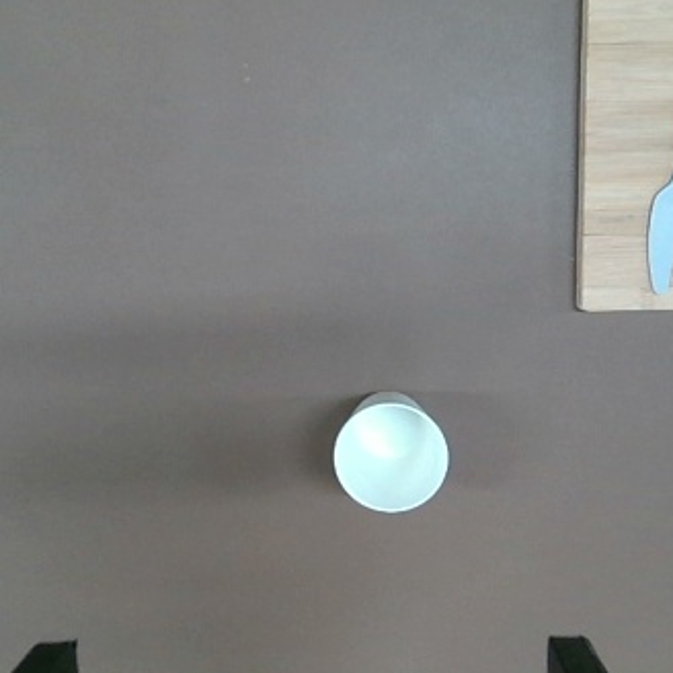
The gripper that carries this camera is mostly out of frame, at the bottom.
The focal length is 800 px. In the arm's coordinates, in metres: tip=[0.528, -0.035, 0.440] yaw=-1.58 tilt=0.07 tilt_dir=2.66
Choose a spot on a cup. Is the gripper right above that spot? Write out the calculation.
Cup: at (390, 450)
Spot straight below the gripper: (363, 339)
Gap right in the picture ≈ 0.019 m
Gap up in the picture ≈ -0.073 m
Picture right, in the arm's axes = (cos(yaw), sin(yaw)) = (cos(-1.58), sin(-1.58)) = (-0.009, -1.000)
Picture up, in the arm's axes = (-sin(yaw), cos(yaw)) = (1.000, -0.009)
Move = gap right × picture right + gap up × picture up = 0.019 × (-0.009, -1.000) + (-0.073) × (1.000, -0.009) = (-0.073, -0.018) m
Goal = tip + move = (0.528, -0.035) + (-0.073, -0.018) = (0.455, -0.053) m
Distance to move = √((-0.073)² + (-0.018)²) = 0.075 m
Lined up (within 0.02 m)? 0.075 ≥ 0.02, so no
